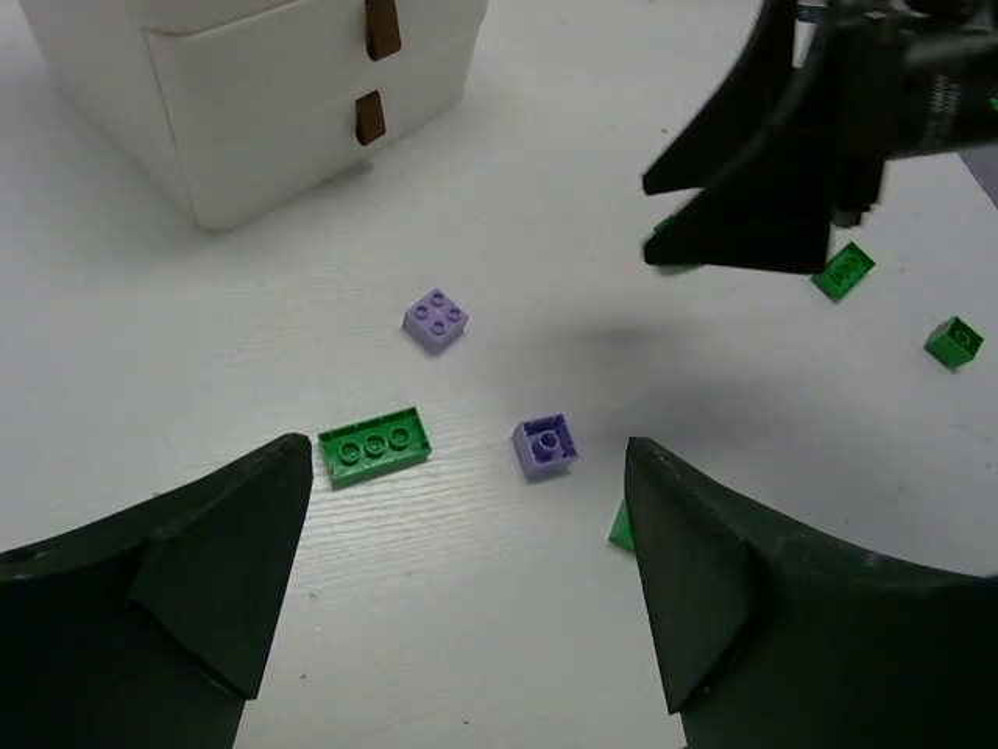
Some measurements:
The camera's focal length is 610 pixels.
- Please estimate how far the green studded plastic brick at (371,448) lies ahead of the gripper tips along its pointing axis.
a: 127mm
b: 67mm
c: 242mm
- a
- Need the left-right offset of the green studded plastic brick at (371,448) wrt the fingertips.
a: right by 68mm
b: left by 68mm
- b
